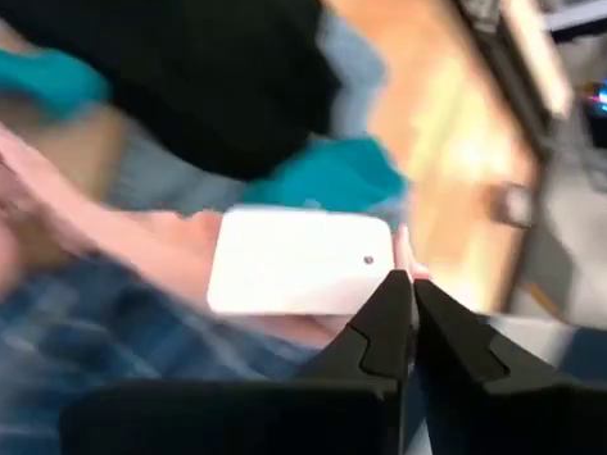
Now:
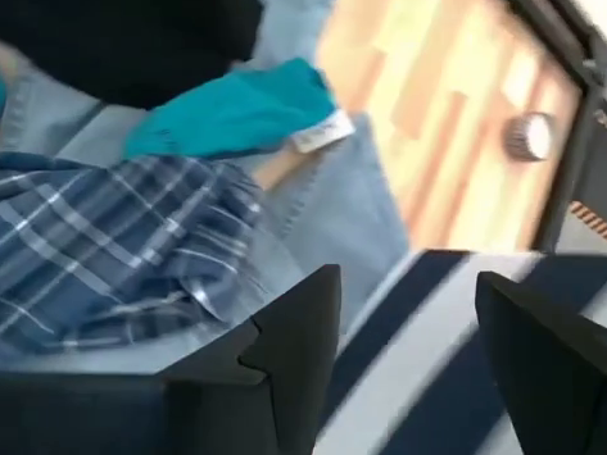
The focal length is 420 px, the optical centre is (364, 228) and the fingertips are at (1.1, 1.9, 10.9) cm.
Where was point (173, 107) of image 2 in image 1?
[291, 182]
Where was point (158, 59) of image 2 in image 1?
[261, 131]
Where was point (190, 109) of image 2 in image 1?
[304, 184]
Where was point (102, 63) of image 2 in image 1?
[215, 135]
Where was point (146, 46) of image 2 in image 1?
[254, 119]
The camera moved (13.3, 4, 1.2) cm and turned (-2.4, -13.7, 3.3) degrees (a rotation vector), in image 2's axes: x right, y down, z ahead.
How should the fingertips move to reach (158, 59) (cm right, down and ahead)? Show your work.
Match in image 1: (261, 131)
Lens distortion: small
Corrected for the turn = (261, 131) rotated by (2.4, 13.7, -3.3) degrees = (357, 119)
Disparity in x = 357 - 158 = 199 px
Pixels from centre = 357 - 364 = -7 px
Depth = (focal length * move right - pixels from centre * move ahead) / disparity = (420 * 13.3 - (-7) * 1.2) / 199 = (5586 - (-8.4)) / 199 = 5594.4 / 199 = 28.1 cm
Right of the camera: about -13.9 cm
Down from the camera: about -11.4 cm
Offset = (right, down, depth) - fingertips = (-13.9, -11.4, 28.1) - (1.1, 1.9, 10.9) = (-15.0, -13.3, 17.2) cm
Between the fingers? no
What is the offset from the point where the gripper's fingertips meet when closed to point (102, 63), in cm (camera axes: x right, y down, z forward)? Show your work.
Match in image 1: (215, 135)
Lens distortion: small
Corrected for the turn = (215, 135) rotated by (2.4, 13.7, -3.3) degrees = (315, 127)
Disparity in x = 315 - 102 = 213 px
Pixels from centre = 315 - 364 = -49 px
Depth = (focal length * move right - pixels from centre * move ahead) / disparity = (420 * 13.3 - (-49) * 1.2) / 213 = (5586 - (-58.8)) / 213 = 5644.8 / 213 = 26.5 cm
Right of the camera: about -16.8 cm
Down from the camera: about -10.5 cm
Offset = (right, down, depth) - fingertips = (-16.8, -10.5, 26.5) - (1.1, 1.9, 10.9) = (-17.9, -12.4, 15.6) cm
Between the fingers? no
